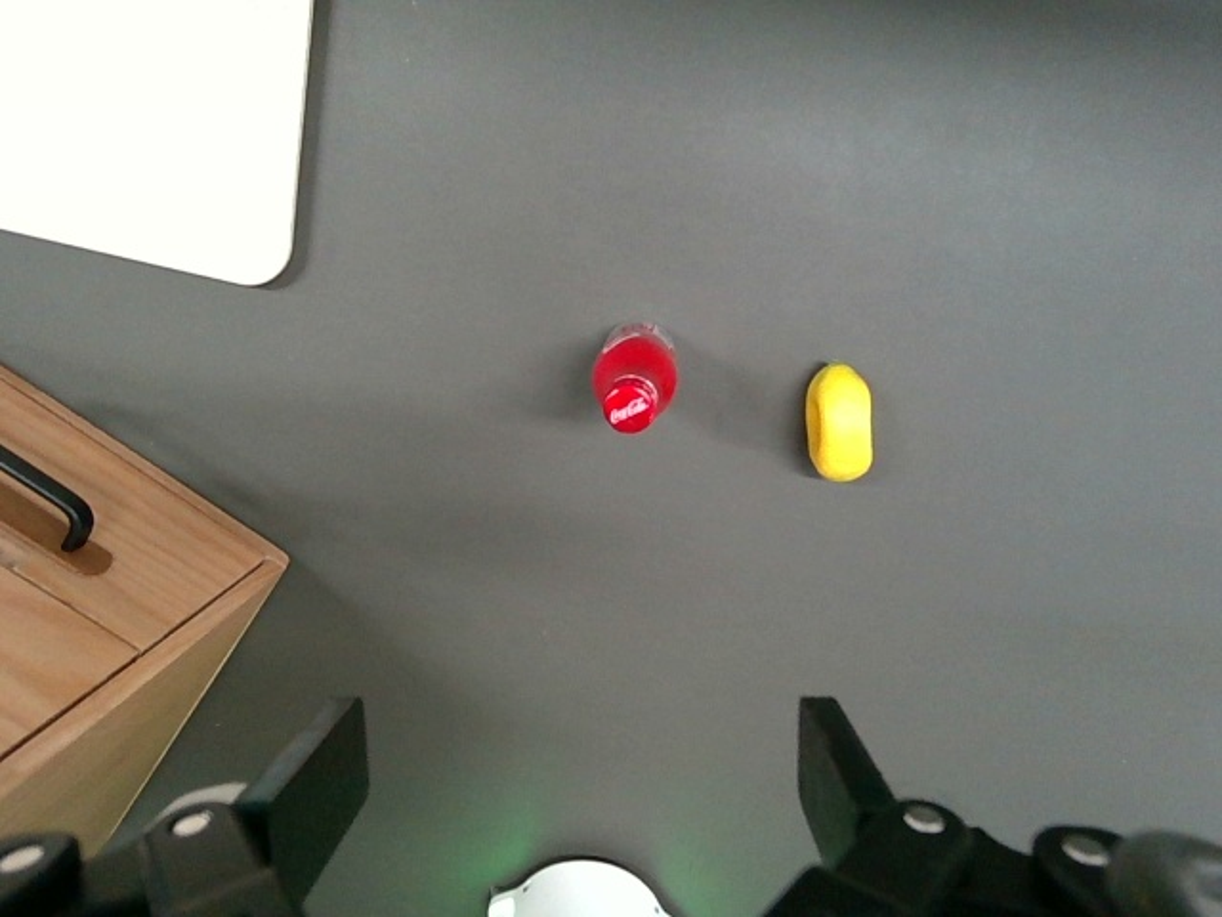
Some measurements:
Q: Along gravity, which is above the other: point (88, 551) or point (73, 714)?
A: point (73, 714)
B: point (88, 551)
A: A: point (73, 714)
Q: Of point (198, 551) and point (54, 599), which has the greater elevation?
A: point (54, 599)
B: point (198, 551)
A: A: point (54, 599)
